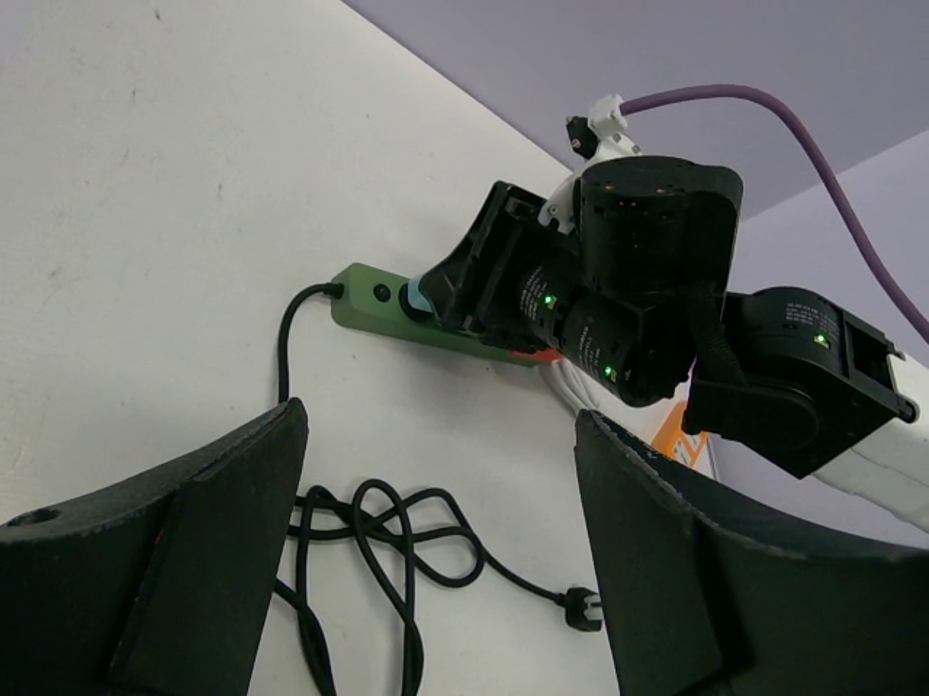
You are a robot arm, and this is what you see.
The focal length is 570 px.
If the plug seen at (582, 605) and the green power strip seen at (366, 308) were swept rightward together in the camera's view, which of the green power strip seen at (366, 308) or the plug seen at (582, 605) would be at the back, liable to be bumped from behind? The green power strip
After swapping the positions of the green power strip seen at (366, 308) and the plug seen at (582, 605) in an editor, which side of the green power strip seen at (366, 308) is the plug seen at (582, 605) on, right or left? Left
